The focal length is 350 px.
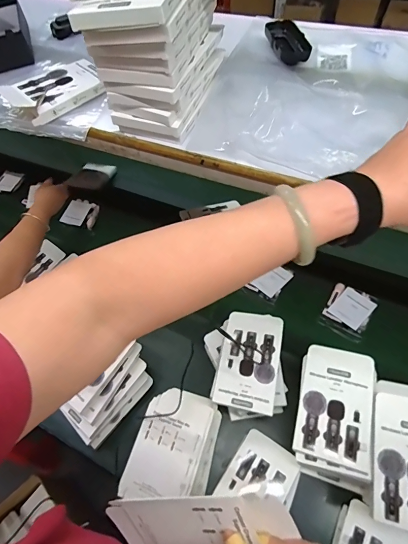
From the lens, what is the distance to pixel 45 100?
0.520 meters

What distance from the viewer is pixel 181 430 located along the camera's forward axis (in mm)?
642

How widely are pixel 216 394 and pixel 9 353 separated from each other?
46.2 cm

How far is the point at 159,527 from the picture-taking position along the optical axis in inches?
14.59

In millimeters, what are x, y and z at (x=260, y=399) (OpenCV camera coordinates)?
(94, 214, 605)

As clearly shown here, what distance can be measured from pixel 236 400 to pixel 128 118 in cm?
48.2

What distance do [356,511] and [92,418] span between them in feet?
1.583

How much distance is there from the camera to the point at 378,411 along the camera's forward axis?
1.804 ft

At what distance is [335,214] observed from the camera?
0.878 ft

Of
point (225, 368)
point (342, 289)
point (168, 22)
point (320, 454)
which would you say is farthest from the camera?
point (342, 289)

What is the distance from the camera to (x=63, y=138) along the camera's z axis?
0.514 m

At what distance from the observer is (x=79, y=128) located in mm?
508

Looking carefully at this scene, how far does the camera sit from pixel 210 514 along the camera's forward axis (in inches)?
13.57

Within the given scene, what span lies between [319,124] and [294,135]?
4.6 centimetres

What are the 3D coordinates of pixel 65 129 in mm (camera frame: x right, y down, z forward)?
(-212, -219, 510)

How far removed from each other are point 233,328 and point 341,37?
0.541 metres

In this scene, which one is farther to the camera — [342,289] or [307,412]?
[342,289]

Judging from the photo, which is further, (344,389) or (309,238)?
(344,389)

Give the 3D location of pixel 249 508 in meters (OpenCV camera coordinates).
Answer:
(0.041, 0.217, 0.336)

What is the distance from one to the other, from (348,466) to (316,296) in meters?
0.497

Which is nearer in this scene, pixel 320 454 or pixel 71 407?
pixel 320 454

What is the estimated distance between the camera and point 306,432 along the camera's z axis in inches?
21.77

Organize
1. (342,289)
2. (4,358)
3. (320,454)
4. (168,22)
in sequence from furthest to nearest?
(342,289) > (320,454) > (168,22) > (4,358)
